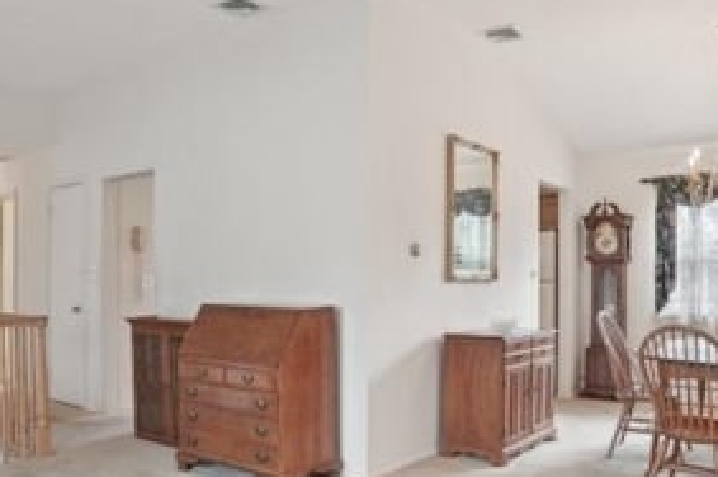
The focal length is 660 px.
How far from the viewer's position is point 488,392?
403 cm

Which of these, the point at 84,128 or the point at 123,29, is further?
the point at 84,128

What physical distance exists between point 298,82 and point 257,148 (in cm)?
51

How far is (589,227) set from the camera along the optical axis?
6.30m

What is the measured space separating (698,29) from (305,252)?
2.90 metres

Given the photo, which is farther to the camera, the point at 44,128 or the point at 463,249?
the point at 44,128

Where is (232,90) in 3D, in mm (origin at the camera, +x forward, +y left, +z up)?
(4511, 831, 974)

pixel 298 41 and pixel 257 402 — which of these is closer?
pixel 257 402

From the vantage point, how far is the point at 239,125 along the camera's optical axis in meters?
4.44

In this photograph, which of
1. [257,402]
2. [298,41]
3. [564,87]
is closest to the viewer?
[257,402]

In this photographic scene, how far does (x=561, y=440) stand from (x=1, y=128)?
5134 millimetres

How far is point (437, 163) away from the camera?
436cm

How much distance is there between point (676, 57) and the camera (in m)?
4.71

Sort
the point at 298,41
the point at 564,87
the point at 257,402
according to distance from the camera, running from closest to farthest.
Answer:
the point at 257,402
the point at 298,41
the point at 564,87

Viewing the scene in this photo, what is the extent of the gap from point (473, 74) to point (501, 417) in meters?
2.36

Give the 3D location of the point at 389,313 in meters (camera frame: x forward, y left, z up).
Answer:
(3.88, -0.19, -0.45)

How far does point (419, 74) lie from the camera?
4.18 meters

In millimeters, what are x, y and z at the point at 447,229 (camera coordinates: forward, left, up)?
(4412, -599, 52)

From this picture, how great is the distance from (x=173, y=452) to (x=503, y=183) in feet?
9.95

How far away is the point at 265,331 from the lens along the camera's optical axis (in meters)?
3.71

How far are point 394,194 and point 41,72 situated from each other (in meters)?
3.28

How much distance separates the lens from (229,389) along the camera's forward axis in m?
3.65

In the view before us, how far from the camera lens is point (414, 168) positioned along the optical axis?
4.14m
